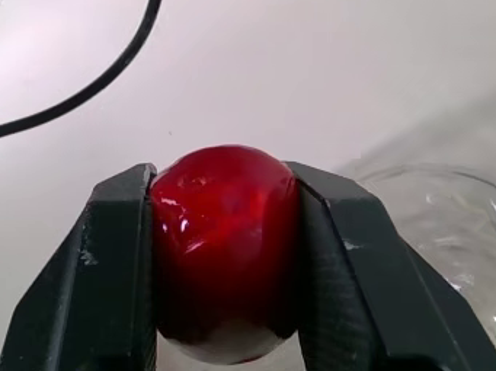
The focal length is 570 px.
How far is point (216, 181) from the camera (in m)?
0.08
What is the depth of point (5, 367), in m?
0.06
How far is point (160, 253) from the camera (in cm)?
7.9
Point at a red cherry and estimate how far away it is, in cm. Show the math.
Location: (224, 204)
Endpoints: (225, 146), (225, 362)
Size in pixels = 362 - 146 = 216 px
Actual size ≈ 3.2 cm
Distance from the camera = focal length * actual size / size in pixels = 570 * 3.2 / 216 = 8.4 cm
